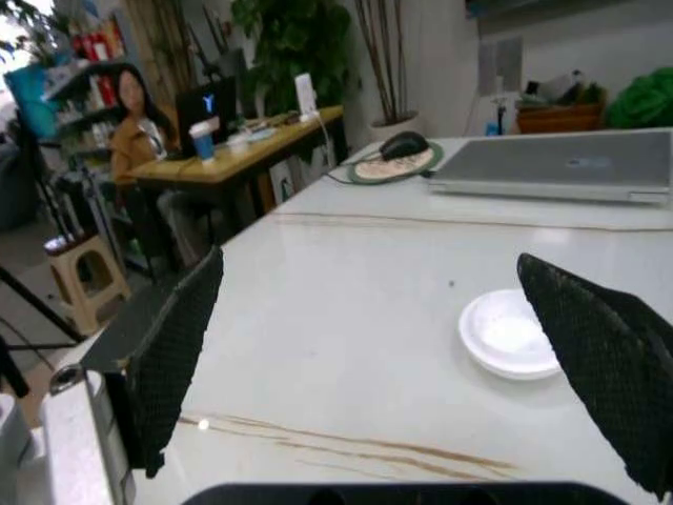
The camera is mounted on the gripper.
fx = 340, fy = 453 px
For the point at x=392, y=31 and the small white round lid at pixel x=509, y=335, which is farther from the camera? Answer: point at x=392, y=31
What's the distance from my viewpoint to the point at x=565, y=249? Give it in meters. Round it. Digits only. Answer: 0.4
How far is it from the point at x=212, y=36 over to the small white round lid at pixel x=509, y=335? Give it in meters. Round it. Digits only. Answer: 3.5
Which of the point at x=645, y=64 and the point at x=326, y=324 is the camera farther from? Answer: point at x=645, y=64
